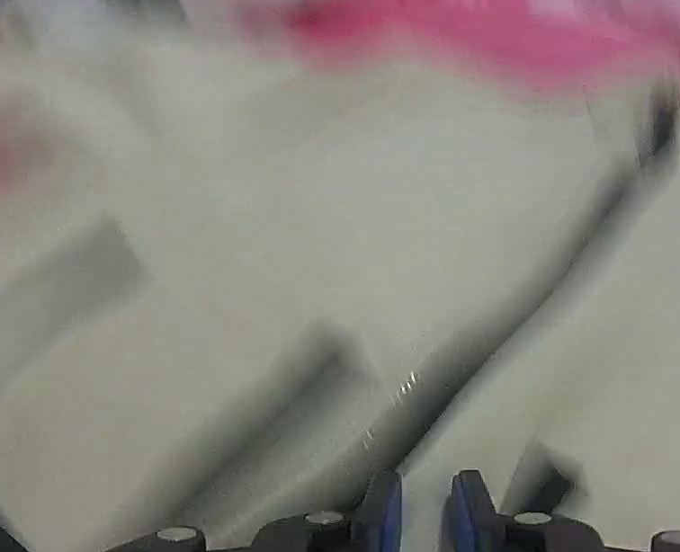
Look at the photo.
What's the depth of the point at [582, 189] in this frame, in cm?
roughly 31.0cm

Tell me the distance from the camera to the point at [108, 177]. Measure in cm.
roughly 31.9cm

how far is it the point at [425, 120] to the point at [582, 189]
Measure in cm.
roughly 10.0cm

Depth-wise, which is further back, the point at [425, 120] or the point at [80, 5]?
the point at [80, 5]

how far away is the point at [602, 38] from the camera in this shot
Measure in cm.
roughly 52.5cm

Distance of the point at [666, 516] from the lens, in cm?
roughly 16.3cm

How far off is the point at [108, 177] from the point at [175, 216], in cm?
roughly 5.4cm

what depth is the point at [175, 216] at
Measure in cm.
roughly 29.4cm

